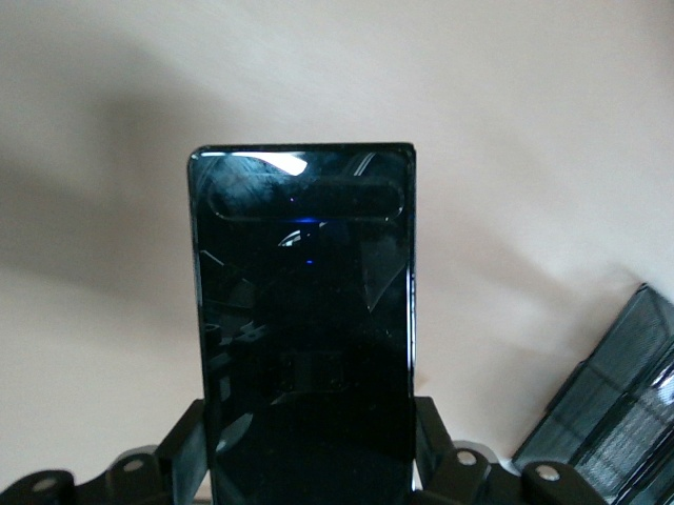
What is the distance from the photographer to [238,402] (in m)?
0.134

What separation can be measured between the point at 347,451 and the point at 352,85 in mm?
220

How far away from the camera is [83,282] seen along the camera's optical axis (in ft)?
0.813

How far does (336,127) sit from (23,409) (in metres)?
0.278

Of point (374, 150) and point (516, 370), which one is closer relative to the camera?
point (374, 150)

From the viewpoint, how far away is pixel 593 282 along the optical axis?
493 mm

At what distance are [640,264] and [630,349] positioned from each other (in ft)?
0.387

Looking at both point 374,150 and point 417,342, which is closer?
point 374,150

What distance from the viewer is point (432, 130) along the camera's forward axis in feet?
1.006

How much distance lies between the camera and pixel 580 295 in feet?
1.615

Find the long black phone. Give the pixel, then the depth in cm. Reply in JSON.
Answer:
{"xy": [305, 336], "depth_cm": 13.2}

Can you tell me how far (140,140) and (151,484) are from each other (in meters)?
0.190

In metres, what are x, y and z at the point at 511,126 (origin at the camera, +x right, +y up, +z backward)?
(0.142, 0.108, -0.337)

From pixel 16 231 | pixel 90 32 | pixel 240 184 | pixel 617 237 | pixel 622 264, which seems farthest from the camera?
pixel 622 264

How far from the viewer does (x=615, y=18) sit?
33.6 cm

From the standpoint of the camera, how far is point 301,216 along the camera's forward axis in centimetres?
12.6

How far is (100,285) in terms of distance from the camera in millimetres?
253

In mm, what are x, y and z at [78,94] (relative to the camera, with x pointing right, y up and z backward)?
(-135, 84, -208)
